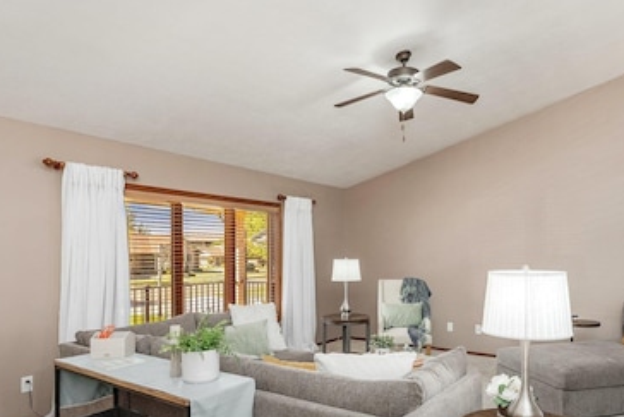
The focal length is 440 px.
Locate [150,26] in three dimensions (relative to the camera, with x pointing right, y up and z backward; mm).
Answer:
(-939, 1059, -2899)

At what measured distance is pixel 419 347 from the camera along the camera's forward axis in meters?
4.52

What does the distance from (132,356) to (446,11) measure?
2.99 meters

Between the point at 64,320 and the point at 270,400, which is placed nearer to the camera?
the point at 270,400

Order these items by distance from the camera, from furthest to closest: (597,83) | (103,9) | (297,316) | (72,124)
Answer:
1. (297,316)
2. (597,83)
3. (72,124)
4. (103,9)

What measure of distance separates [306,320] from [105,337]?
3529 mm

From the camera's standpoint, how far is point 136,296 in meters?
4.56

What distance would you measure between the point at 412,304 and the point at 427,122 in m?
2.16

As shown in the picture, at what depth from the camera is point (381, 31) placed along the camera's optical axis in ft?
10.5

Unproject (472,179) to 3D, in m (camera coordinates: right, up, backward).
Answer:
(2.16, 0.37, -5.75)

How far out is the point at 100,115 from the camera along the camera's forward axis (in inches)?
153

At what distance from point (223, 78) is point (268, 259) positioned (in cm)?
288

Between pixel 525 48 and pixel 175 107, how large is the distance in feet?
9.86

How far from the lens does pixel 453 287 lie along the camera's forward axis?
5804 millimetres

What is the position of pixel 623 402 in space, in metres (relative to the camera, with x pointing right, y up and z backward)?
(2.59, -1.61, -3.25)

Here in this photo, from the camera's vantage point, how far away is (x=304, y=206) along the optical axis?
616cm

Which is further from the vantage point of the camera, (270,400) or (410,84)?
(410,84)

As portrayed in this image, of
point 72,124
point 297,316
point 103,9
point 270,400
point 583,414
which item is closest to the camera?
point 270,400

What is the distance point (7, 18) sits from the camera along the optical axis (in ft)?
8.83

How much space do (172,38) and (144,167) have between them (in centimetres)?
181

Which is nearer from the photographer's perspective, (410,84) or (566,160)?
(410,84)

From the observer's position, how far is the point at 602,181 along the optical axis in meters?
4.71

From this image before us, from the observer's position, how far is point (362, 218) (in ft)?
22.5
